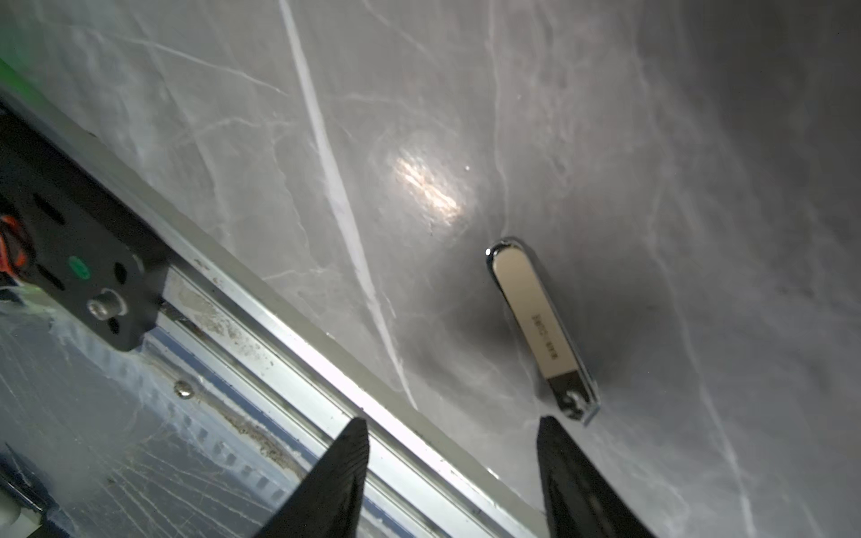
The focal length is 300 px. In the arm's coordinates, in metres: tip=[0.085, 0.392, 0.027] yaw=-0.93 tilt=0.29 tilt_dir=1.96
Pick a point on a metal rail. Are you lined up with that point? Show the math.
Metal rail: at (280, 354)
Going straight down, the gripper lands at: (453, 391)
Error right in the picture: about -0.076 m
Error up in the picture: about 0.000 m
Picture right, in the arm's axes = (cos(yaw), sin(yaw)) = (cos(-0.93), sin(-0.93)) = (0.598, -0.802)
Picture up, in the arm's axes = (-sin(yaw), cos(yaw)) = (0.802, 0.598)
Move = error right * picture right + error up * picture up = -0.076 * (0.598, -0.802) + 0.000 * (0.802, 0.598) = (-0.045, 0.061) m
Goal = tip + move = (0.085, 0.392) + (-0.045, 0.061) = (0.040, 0.453) m
Length of the move = sqrt((-0.045)^2 + 0.061^2) = 0.076 m
Lined up (within 0.02 m)? 0.076 >= 0.02, so no
